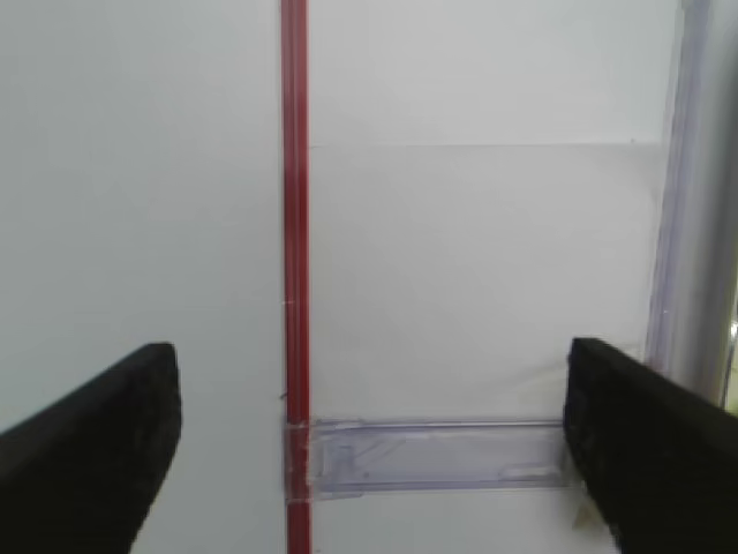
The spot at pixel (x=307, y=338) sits 25.6 cm from the camera.
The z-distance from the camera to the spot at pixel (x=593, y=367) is 10.1 cm.
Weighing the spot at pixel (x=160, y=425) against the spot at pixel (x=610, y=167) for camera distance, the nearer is the spot at pixel (x=160, y=425).
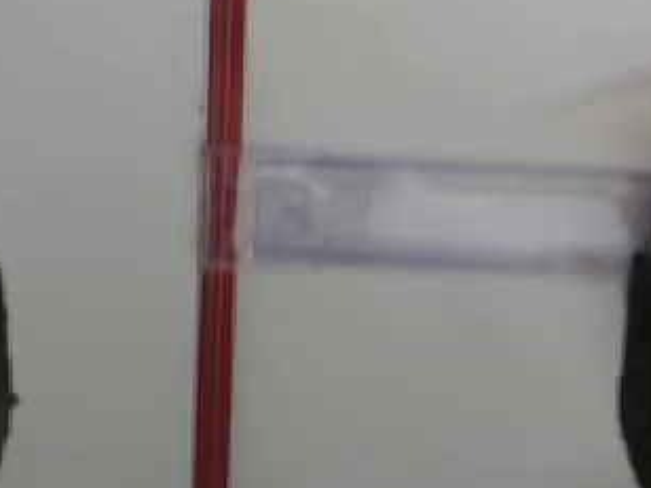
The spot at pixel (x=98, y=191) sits 31.1 cm from the camera.
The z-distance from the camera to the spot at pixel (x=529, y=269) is 31.5 cm.
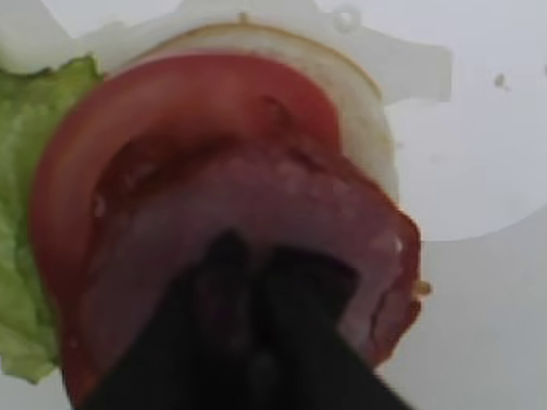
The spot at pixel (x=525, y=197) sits 18.2 cm from the camera.
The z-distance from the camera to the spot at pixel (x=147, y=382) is 8.7 cm.
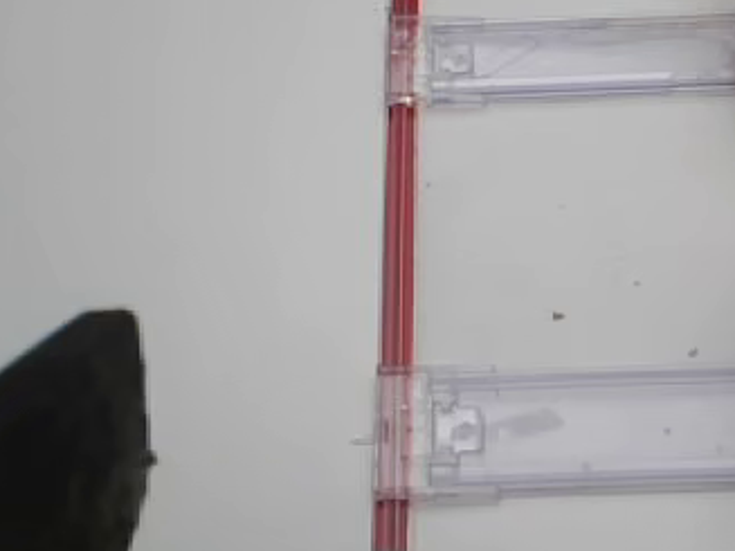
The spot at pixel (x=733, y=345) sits 34.1 cm from the camera.
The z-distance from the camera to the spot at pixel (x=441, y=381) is 34.7 cm.
